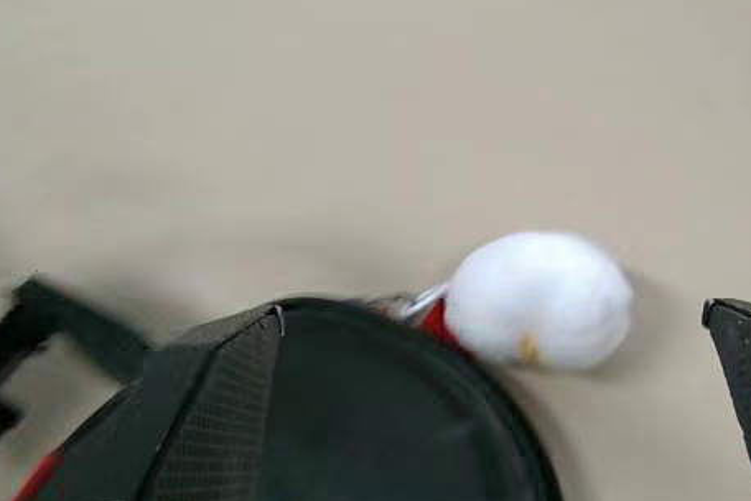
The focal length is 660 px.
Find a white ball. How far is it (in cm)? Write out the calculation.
Position in the image: (534, 297)
Edge pixels: (449, 288), (629, 308)
Size in the image = √((629 − 449)² + (308 − 288)²) = 181 px
Real size ≈ 6.5 cm
Depth = focal length × real size / size in the image = 660 × 6.5 / 181 = 23.7 cm
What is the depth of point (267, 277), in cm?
29.2
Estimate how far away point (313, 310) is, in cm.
25.6
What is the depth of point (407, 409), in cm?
22.8
